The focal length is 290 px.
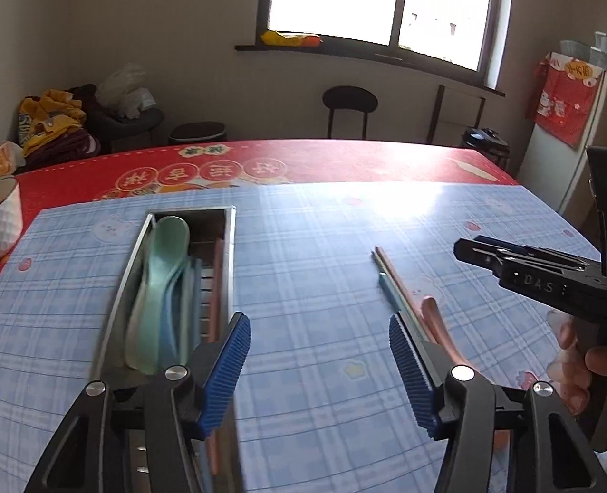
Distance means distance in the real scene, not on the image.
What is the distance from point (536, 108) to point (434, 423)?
2104 mm

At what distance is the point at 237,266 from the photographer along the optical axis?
11.00 inches

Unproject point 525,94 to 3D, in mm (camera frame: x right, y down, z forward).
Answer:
(1435, -991, 1304)

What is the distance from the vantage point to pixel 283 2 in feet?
3.222

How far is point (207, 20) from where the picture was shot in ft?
2.845

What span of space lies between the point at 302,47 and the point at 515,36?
53.30 inches

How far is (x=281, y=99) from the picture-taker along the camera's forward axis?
3.787ft

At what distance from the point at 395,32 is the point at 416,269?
144.8 centimetres

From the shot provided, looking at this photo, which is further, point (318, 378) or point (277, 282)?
point (277, 282)

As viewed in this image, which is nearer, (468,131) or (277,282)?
(277,282)

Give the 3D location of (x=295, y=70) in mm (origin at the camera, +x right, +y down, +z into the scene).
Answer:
(-40, -748, 1084)

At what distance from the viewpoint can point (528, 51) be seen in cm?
111.6

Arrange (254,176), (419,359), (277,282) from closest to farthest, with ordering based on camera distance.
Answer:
(419,359), (277,282), (254,176)

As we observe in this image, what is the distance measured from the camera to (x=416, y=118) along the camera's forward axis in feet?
4.404

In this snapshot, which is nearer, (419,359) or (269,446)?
(419,359)

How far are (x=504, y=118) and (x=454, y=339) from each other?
1882 millimetres

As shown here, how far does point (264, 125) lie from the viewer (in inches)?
47.45

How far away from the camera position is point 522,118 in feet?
4.657

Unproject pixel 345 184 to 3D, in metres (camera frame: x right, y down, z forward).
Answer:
(0.064, -0.095, 0.438)

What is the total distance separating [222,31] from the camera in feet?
2.992

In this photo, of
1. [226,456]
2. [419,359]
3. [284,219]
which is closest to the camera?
[419,359]

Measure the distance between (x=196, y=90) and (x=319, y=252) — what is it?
3.563 feet

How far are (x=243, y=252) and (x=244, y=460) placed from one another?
0.658 feet
